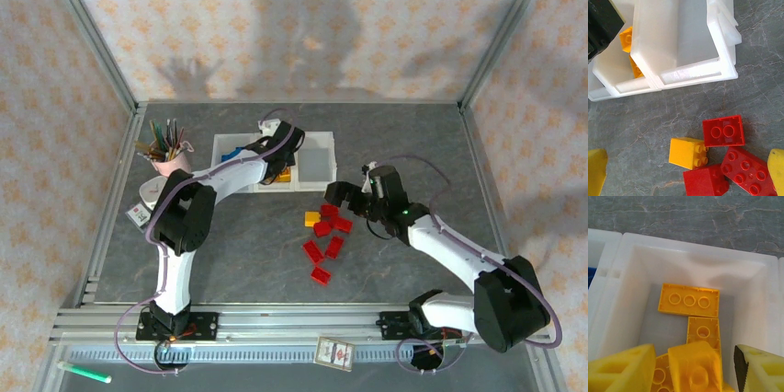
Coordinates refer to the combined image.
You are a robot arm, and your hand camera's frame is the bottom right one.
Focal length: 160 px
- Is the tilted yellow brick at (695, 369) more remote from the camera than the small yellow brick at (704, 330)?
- nope
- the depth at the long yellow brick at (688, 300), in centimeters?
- about 17.4 cm
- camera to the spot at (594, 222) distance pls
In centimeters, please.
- about 22.4 cm
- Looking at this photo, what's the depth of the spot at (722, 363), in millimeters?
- about 166 mm
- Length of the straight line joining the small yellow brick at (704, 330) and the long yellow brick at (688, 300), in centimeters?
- about 3.6 cm
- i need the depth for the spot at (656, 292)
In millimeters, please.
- about 189 mm
